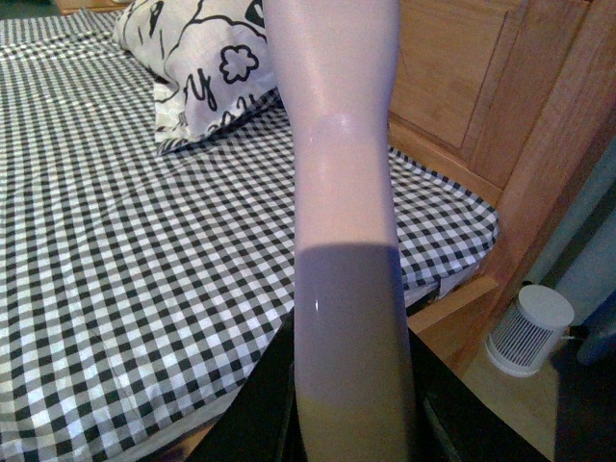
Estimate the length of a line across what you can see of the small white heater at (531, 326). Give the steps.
True size: about 24.5 cm
Edges: (501, 370), (556, 292)
Size in the image = sqrt((556 - 501)^2 + (370 - 292)^2) = 95 px
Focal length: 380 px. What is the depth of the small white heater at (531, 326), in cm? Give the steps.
Distance from the camera = focal length * true size / size in the image = 380 * 24.5 / 95 = 98.0 cm
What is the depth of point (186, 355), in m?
0.361
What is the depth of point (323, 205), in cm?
8.3
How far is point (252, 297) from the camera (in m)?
0.403
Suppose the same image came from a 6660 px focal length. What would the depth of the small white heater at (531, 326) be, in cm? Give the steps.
Distance from the camera = focal length * true size / size in the image = 6660 * 24.5 / 95 = 1717.6 cm
